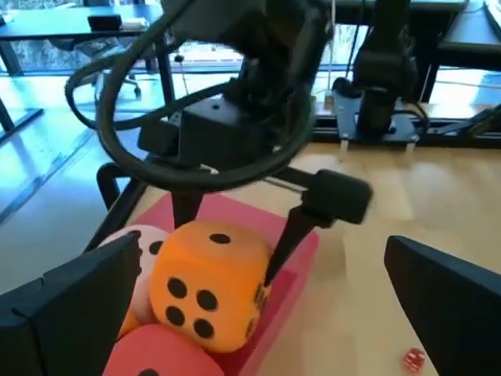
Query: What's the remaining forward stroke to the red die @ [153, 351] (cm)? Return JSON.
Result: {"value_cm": 8.6}
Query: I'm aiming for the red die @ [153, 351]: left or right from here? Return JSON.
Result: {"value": "left"}
